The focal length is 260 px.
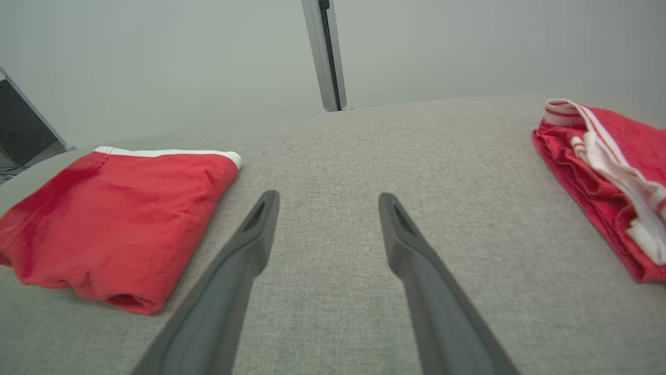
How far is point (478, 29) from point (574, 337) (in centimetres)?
60.8

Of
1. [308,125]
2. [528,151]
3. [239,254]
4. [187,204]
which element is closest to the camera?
[239,254]

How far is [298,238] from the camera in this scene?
194 millimetres

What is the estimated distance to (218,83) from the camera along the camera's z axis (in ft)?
2.211

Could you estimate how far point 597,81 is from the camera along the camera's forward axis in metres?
0.549

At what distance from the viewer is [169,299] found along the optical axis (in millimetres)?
176

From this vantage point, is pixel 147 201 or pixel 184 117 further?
pixel 184 117

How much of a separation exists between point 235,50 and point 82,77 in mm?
497

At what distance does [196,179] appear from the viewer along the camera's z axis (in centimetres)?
22.0

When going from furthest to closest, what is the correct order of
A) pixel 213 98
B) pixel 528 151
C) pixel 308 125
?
pixel 213 98 → pixel 308 125 → pixel 528 151

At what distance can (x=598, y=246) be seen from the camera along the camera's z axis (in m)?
0.151

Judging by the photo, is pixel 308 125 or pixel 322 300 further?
pixel 308 125

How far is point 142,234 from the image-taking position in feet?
0.599

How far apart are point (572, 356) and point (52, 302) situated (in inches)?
13.67

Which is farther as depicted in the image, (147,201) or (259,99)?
(259,99)

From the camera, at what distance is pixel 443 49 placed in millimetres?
566

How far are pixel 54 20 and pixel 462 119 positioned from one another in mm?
989

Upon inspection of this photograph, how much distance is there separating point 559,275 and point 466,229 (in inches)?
2.19

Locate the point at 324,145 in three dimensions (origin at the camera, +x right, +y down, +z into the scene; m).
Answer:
(-0.007, -0.045, 0.298)

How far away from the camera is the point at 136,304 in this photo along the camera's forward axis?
6.66 inches

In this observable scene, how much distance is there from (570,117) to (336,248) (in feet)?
0.770

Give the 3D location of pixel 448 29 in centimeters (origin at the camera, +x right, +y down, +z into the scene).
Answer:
(25.5, -33.1, 53.9)

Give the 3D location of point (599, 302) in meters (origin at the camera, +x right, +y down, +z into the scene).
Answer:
(0.146, 0.064, 0.129)
